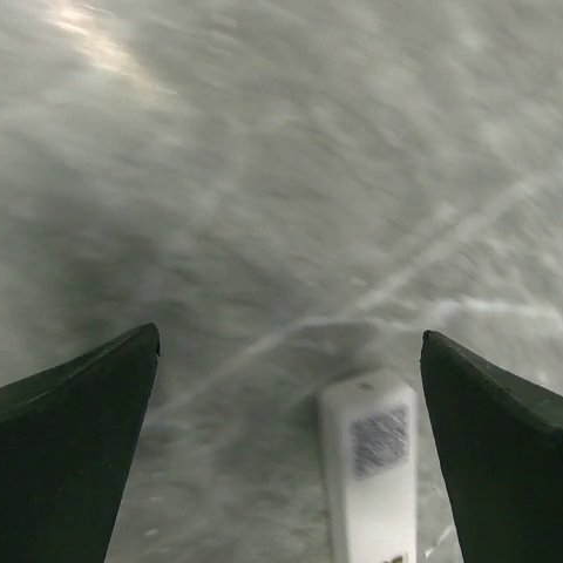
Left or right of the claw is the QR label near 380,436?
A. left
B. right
B
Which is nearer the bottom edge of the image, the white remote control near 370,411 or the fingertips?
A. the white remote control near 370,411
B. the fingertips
A
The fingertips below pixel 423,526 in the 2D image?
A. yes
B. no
B
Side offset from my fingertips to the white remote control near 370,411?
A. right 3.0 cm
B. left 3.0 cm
A
